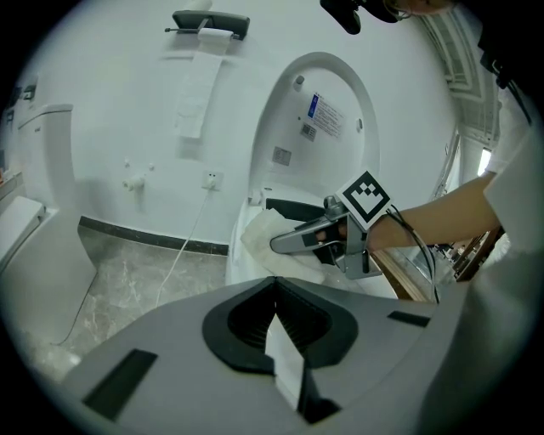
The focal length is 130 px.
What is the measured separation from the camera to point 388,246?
156mm

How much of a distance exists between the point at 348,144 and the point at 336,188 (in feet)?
0.530

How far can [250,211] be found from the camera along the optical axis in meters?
0.279

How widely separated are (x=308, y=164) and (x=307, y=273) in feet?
0.948

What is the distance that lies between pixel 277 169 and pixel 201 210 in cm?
42.6

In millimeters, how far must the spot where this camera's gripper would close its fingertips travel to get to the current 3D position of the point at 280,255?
91

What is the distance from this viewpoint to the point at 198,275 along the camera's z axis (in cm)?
56.3

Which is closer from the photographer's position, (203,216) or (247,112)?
(247,112)

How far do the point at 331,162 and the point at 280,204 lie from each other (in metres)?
0.233

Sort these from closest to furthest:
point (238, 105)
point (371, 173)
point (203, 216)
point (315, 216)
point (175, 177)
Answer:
1. point (371, 173)
2. point (315, 216)
3. point (238, 105)
4. point (175, 177)
5. point (203, 216)

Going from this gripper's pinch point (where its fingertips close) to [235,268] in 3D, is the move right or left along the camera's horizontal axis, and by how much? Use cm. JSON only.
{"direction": "left", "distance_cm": 7.8}

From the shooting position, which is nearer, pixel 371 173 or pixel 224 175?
pixel 371 173

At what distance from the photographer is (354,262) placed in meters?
0.163

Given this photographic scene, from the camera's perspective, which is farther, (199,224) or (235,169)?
(199,224)

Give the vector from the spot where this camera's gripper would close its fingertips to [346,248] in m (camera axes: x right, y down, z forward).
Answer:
(0.089, -0.012, 0.044)

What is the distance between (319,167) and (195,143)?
17.91 inches

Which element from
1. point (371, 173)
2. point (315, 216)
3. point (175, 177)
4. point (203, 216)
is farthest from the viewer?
point (203, 216)

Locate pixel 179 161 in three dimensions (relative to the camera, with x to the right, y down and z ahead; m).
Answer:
(-0.374, -0.225, 0.419)

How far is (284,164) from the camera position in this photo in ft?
1.045

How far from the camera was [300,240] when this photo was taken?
0.592 ft

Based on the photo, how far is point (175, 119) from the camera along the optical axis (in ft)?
1.014

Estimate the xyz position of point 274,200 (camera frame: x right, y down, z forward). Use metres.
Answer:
(0.001, -0.037, 0.285)

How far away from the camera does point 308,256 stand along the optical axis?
0.198 m

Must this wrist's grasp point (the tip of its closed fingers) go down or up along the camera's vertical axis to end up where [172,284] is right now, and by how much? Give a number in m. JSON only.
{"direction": "down", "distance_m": 0.262}

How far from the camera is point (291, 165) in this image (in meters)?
0.326

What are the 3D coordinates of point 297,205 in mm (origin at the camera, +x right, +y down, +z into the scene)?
(57, -29, 305)

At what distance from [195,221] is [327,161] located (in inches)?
24.41
